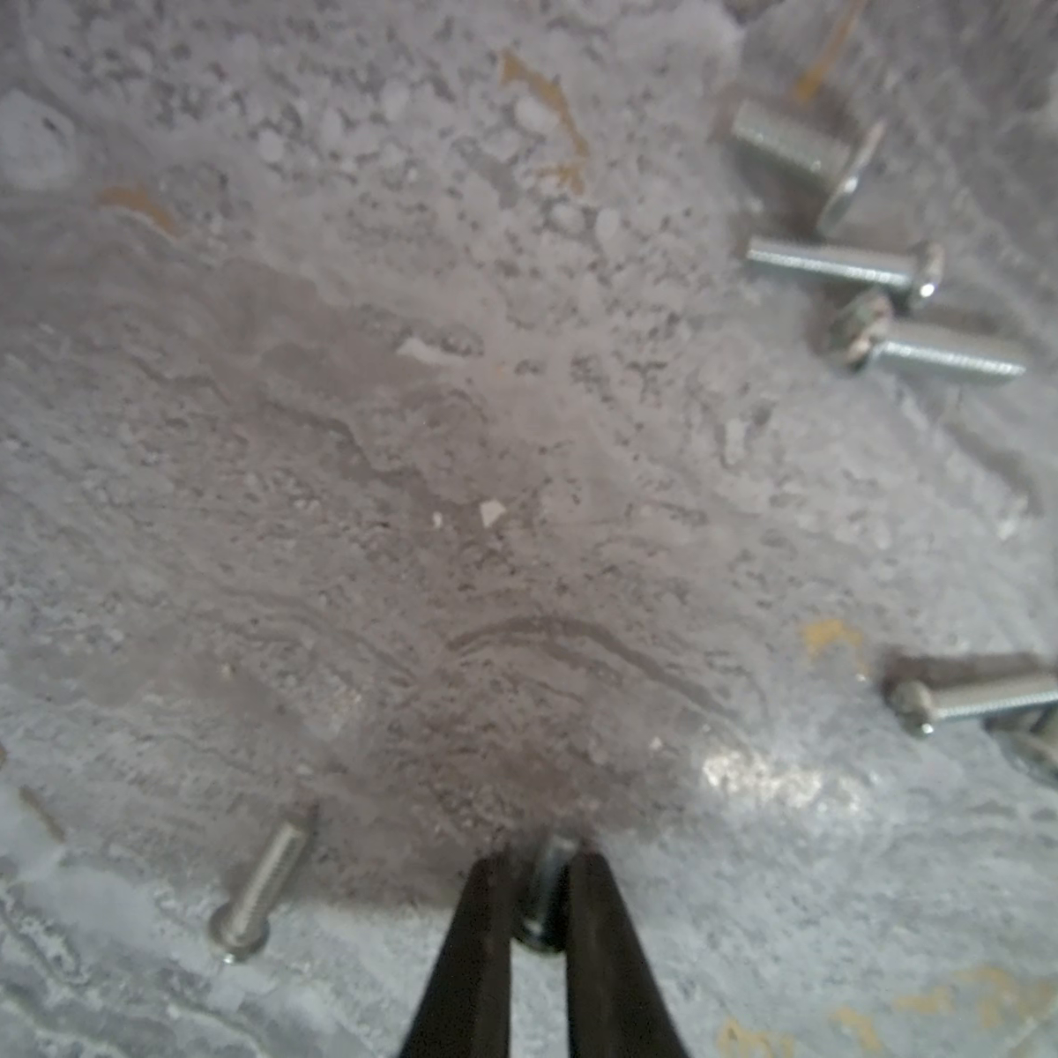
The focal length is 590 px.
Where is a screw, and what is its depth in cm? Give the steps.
Pixel: (774, 134)
Edge pixels: (734, 118), (858, 182)
Size in the image = √((858 - 734)² + (182 - 118)²) = 140 px
True size ≈ 1.5 cm
Distance = focal length × true size / size in the image = 590 × 1.5 / 140 = 6.3 cm
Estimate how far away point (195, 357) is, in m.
0.077
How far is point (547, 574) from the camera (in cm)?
8.4
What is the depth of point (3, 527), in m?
0.083
